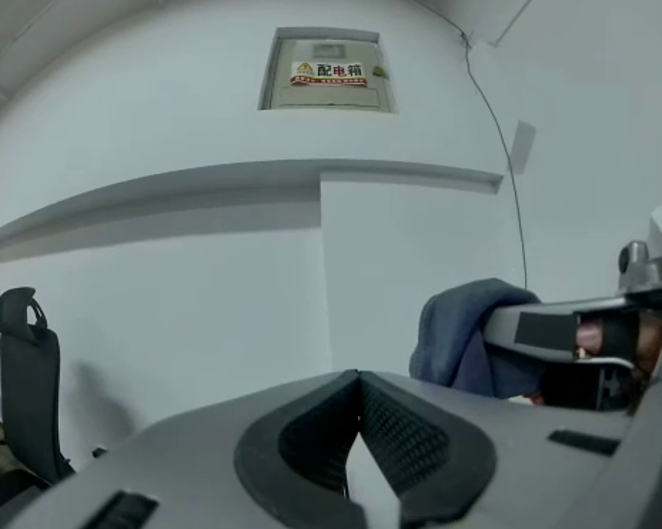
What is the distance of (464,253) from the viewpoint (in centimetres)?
62.2

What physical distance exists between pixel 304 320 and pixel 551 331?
652 mm

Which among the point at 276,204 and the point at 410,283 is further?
the point at 276,204

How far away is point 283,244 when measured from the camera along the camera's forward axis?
70.3cm

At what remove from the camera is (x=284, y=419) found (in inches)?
2.50

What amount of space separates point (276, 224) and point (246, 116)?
0.36m

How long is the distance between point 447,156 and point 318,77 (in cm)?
56.3

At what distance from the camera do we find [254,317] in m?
0.68

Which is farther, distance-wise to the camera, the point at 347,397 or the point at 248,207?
the point at 248,207

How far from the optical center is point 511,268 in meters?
0.63

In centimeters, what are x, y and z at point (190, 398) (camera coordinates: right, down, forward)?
(-51.1, 47.0, 63.8)

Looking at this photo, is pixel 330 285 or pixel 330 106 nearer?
pixel 330 285

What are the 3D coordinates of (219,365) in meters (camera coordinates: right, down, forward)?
(-0.381, 0.336, 0.656)

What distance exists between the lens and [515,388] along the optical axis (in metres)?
0.10

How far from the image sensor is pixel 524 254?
0.61 metres

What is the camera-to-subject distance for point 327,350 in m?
0.67

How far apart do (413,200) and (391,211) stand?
86mm

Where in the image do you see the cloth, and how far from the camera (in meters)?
(461, 335), 0.116 meters
